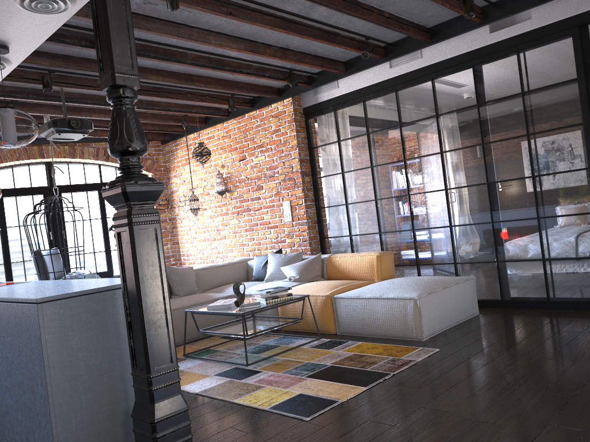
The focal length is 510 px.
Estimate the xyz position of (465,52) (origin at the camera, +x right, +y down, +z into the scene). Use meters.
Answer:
(1.62, -1.64, 4.87)

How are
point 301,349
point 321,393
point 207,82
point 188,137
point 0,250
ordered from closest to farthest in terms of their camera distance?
point 321,393
point 301,349
point 207,82
point 188,137
point 0,250

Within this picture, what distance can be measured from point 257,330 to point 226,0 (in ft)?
8.41

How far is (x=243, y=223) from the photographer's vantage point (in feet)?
23.1

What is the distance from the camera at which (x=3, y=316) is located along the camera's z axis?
8.03ft

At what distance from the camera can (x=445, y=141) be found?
511 centimetres

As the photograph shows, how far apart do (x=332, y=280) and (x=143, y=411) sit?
10.6 feet

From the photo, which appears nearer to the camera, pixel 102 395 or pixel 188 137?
pixel 102 395

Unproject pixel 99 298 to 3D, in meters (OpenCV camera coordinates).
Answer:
(-0.88, 0.34, 2.31)

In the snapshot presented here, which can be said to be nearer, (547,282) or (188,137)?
(547,282)

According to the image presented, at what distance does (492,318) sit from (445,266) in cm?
88

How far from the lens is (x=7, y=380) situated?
2.48 meters

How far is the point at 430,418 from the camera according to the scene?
2.48m

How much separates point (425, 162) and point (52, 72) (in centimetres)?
372

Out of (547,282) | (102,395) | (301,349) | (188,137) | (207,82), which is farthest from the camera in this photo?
(188,137)

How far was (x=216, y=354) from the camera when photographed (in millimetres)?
4335

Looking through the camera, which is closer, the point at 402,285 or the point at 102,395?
the point at 102,395

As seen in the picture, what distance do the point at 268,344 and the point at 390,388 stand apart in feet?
5.53

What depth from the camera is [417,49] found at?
496 cm

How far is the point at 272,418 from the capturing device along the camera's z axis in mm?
2734

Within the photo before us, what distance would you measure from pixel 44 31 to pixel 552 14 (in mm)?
3946

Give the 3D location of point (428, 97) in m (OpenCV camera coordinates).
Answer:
(1.36, -1.29, 5.19)

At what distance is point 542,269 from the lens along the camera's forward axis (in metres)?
4.57
